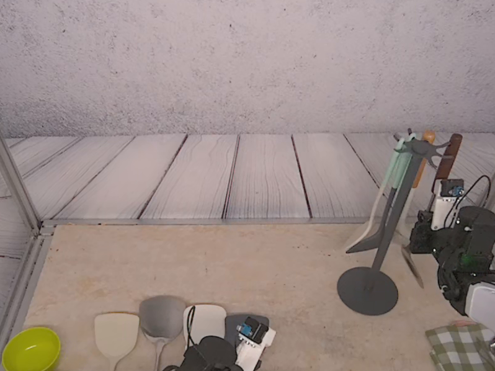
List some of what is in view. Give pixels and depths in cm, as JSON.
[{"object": "lime green bowl", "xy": [31, 350], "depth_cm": 97.8}]
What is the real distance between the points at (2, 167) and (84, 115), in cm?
24.1
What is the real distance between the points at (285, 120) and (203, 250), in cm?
36.6
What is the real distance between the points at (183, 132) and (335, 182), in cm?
39.9
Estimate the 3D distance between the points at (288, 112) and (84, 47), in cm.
44.3
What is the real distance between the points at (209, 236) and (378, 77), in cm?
54.0
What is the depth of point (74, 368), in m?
0.973
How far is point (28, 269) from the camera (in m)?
1.171
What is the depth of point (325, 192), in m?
1.211
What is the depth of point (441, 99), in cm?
101.3
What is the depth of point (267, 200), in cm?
123.0
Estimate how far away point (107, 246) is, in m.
1.195
